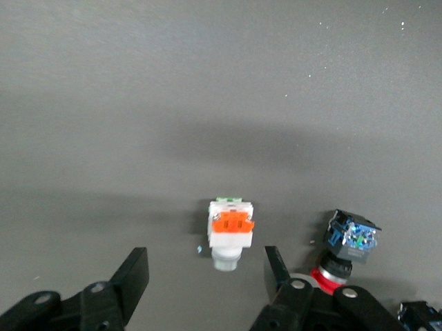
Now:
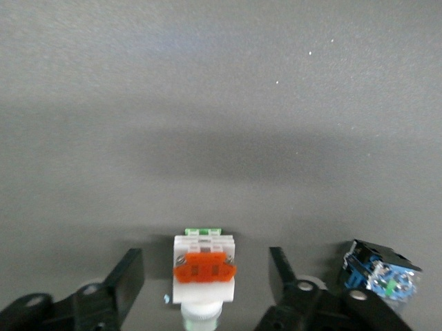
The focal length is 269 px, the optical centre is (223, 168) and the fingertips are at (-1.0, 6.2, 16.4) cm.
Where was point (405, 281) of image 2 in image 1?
[370, 237]
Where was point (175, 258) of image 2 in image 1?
[212, 216]
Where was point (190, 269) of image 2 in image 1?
[223, 223]
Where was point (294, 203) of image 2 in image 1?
[294, 181]
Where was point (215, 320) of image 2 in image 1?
[236, 261]
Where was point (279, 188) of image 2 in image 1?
[283, 170]
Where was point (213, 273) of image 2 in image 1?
[237, 226]
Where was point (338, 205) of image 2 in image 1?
[326, 184]
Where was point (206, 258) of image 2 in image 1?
[234, 216]
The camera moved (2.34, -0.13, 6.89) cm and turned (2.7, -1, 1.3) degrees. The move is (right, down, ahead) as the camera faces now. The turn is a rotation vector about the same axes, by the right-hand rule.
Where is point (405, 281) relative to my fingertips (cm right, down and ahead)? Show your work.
Match in image 1: (370, 237)
Lens distortion: small
With the camera's turn undone = (370, 237) rotated by (-2.7, 1, -1.3) degrees = (380, 248)
Shift in y = 248 - 281 = -33 px
Pixels from centre = 248 - 168 = 80 px
Depth = (focal length * move down - pixels from centre * move ahead) / shift = (269 * (-0.13) - 80 * 6.89) / (-33) = (-34.97 - 551.2) / (-33) = -586.17 / (-33) = 17.8 cm
Right of the camera ~ 12.3 cm
Down from the camera ~ 7.6 cm
Offset = (right, down, depth) - fingertips = (12.3, 7.6, 17.8) - (-1.0, 6.2, 16.4) = (13.3, 1.4, 1.4) cm
Would closing now pinch that exact spot? no
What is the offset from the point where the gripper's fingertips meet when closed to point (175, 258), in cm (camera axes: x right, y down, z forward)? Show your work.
Match in image 1: (212, 216)
Lens distortion: small
With the camera's turn undone = (212, 216) rotated by (-2.7, 1, -1.3) degrees = (218, 229)
Shift in x = 218 - 175 = 43 px
Pixels from centre = 218 - 223 = -5 px
Depth = (focal length * move right - pixels from centre * move ahead) / shift = (269 * 2.34 - (-5) * 6.89) / 43 = (629.46 - (-34.45)) / 43 = 663.91 / 43 = 15.4 cm
Right of the camera = (x - centre x) * depth / focal length = (175 - 223) * 15.4 / 269 = -2.7 cm
Down from the camera = (y - centre y) * depth / focal length = (258 - 168) * 15.4 / 269 = 5.2 cm
Offset = (right, down, depth) - fingertips = (-2.7, 5.2, 15.4) - (-1.0, 6.2, 16.4) = (-1.7, -1.0, -1.0) cm
Would closing now pinch that exact spot? maybe
